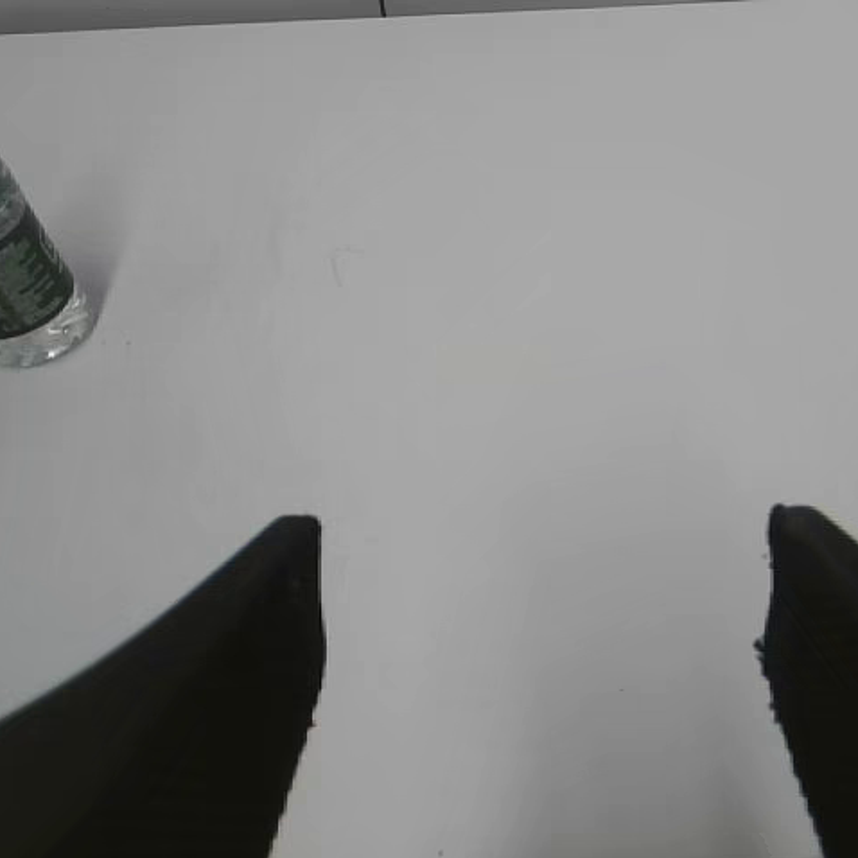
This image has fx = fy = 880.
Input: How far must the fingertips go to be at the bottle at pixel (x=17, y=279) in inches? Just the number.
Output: 14.9
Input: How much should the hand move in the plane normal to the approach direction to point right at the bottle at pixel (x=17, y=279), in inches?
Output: 9.2 to the left, then 1.7 down
